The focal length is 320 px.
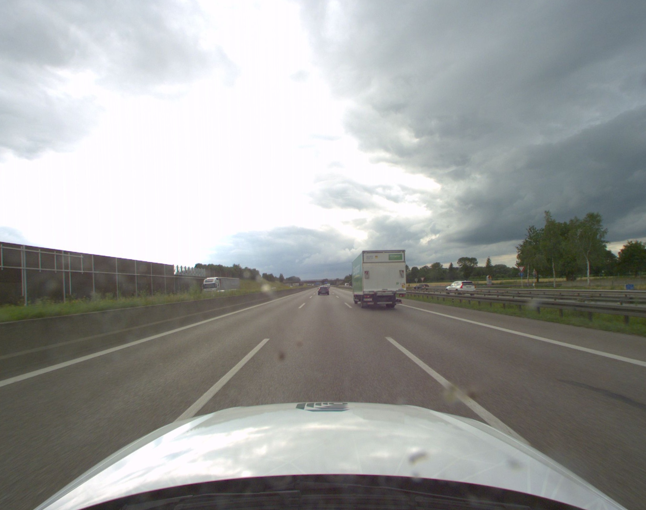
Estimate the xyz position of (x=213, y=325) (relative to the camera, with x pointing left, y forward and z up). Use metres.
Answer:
(4.29, 12.10, -2.76)

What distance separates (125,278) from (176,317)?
1810 inches

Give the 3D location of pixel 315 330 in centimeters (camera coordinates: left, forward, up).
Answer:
(27, 1047, -252)

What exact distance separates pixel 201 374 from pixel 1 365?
3826 mm

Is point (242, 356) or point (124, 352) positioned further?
point (124, 352)

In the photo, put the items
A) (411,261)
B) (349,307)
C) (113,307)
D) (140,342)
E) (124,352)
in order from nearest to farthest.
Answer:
(124,352) < (140,342) < (113,307) < (411,261) < (349,307)

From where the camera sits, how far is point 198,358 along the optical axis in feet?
21.5

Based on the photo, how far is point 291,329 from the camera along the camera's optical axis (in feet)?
35.2

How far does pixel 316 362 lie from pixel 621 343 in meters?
7.33

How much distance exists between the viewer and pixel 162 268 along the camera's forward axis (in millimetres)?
62287

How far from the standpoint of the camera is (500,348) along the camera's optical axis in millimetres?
7126

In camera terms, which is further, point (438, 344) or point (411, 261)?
point (411, 261)

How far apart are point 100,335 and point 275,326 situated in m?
5.43

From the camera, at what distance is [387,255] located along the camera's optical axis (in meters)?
17.6

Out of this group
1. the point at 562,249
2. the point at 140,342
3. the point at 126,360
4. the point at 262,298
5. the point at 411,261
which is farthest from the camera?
the point at 562,249

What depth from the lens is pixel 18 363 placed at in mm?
5866

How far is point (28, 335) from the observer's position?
20.6 ft

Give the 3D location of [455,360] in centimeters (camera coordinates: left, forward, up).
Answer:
(-257, 603, -203)

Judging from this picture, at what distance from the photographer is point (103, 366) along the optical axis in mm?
5933

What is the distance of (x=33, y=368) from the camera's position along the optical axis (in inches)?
229

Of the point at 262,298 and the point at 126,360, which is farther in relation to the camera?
the point at 262,298

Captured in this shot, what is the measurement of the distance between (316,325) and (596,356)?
7983 mm

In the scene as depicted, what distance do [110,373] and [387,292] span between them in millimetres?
13924
